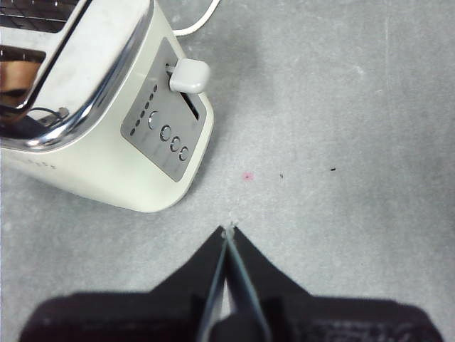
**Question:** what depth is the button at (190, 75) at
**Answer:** I'd estimate 244 mm.

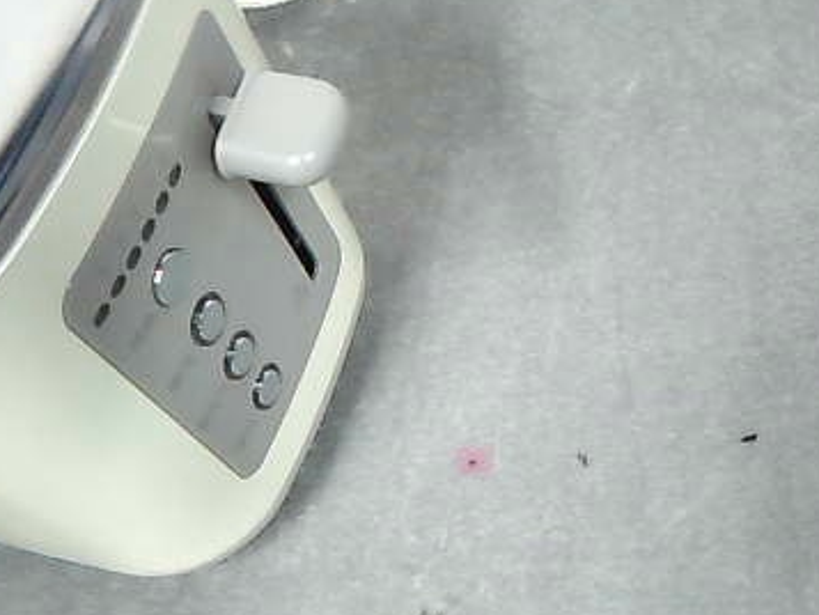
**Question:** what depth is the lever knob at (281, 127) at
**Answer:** I'd estimate 242 mm.

